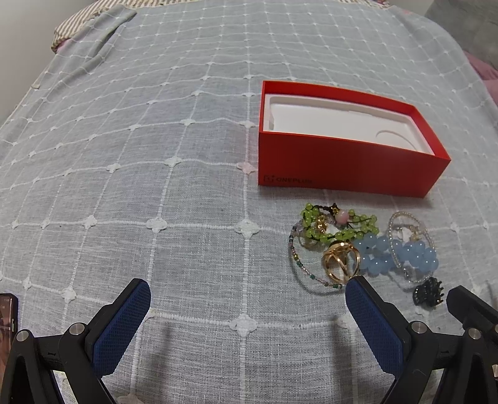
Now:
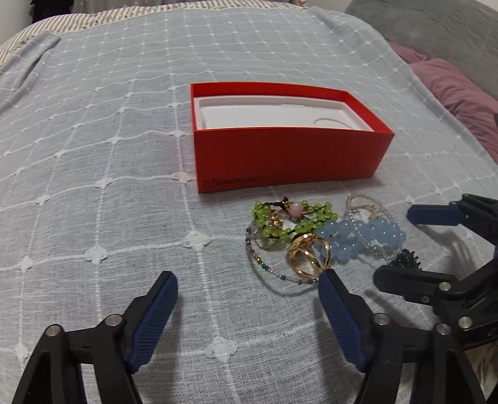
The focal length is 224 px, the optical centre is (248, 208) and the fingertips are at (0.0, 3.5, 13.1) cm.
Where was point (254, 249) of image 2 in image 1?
[294, 245]
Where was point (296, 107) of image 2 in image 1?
[363, 115]
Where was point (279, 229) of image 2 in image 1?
[321, 233]
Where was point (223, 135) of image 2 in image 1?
[286, 139]
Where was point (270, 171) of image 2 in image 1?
[327, 176]
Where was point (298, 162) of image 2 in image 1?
[354, 173]
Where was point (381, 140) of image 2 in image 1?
[436, 164]
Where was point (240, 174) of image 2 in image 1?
[298, 174]
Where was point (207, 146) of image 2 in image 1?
[270, 147]
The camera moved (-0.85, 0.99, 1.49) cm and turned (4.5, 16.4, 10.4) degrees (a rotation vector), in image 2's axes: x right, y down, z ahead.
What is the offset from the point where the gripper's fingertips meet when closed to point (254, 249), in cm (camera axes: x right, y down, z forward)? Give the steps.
Match in image 1: (294, 245)
Lens distortion: too large to triangulate
Depth: about 13.7 cm
Right of the camera = (x - centre x) * depth / focal length = (254 - 248) * 13.7 / 224 = 0.4 cm
Down from the camera = (y - centre y) * depth / focal length = (249 - 208) * 13.7 / 224 = 2.5 cm
Offset = (right, down, depth) - fingertips = (0.4, 2.5, 13.7) - (0.0, 3.5, 13.1) = (0.4, -1.0, 0.6) cm
Between the fingers? maybe
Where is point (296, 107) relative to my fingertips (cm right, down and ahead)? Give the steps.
Match in image 1: (363, 115)
Lens distortion: too large to triangulate
Depth: about 20.0 cm
Right of the camera: about 4.7 cm
Down from the camera: about -9.9 cm
Offset = (right, down, depth) - fingertips = (4.7, -9.9, 20.0) - (0.0, 3.5, 13.1) = (4.7, -13.4, 6.9) cm
Between the fingers? no
